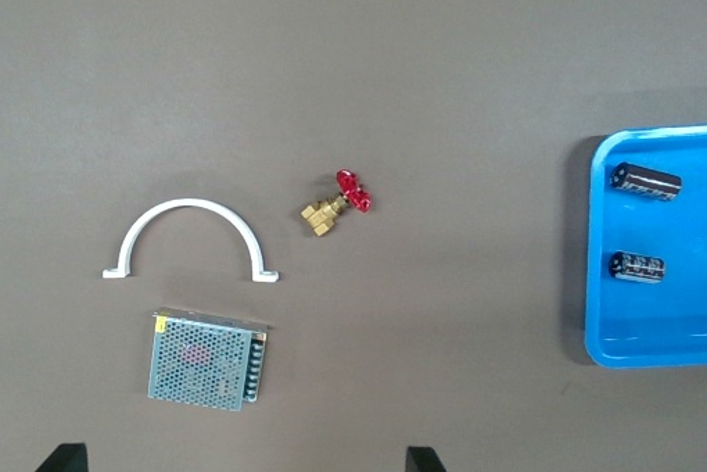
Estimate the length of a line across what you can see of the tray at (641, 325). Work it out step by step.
Actual span ≈ 25.9 cm
Opposite edges: (652, 129), (652, 365)
Span in the image = 365 − 129 = 236 px
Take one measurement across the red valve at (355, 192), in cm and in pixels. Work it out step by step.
Actual span ≈ 5.0 cm
Opposite edges: (340, 171), (367, 210)
Span in the image = √((367 − 340)² + (210 − 171)²) = 47 px
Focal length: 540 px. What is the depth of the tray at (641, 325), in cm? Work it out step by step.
Distance = focal length × actual span / span in the image = 540 × 25.9 / 236 = 59.3 cm
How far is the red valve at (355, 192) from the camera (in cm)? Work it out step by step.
Distance = focal length × actual span / span in the image = 540 × 5.0 / 47 = 57.4 cm
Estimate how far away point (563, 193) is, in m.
0.605
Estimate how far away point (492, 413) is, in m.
0.651
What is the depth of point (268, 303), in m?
0.637
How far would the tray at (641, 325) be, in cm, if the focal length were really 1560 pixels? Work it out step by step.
Distance = focal length × actual span / span in the image = 1560 × 25.9 / 236 = 171.2 cm
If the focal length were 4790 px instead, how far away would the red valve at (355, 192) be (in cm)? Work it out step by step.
Distance = focal length × actual span / span in the image = 4790 × 5.0 / 47 = 509.6 cm
